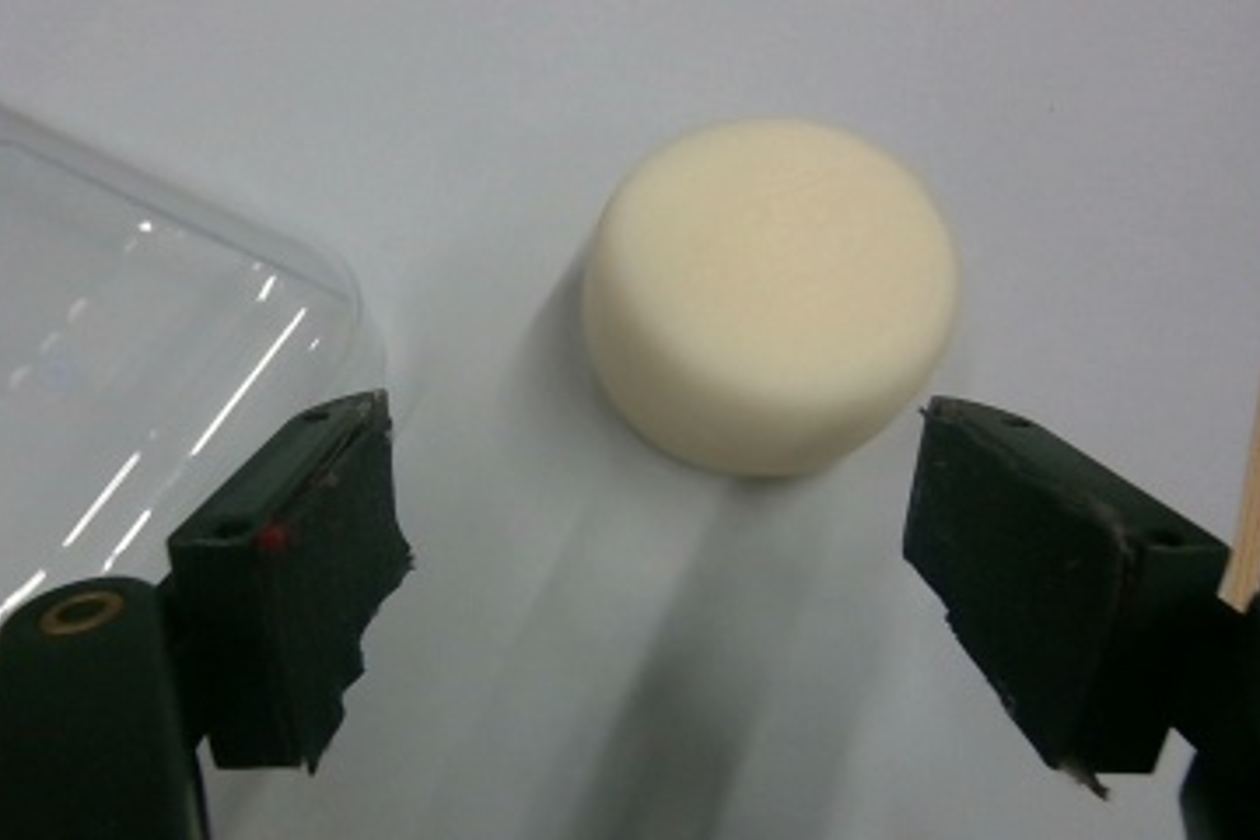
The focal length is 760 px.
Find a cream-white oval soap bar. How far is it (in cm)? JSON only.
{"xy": [771, 267], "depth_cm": 12.7}
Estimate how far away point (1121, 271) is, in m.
0.174
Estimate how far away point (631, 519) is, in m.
0.148
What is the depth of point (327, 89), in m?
0.193
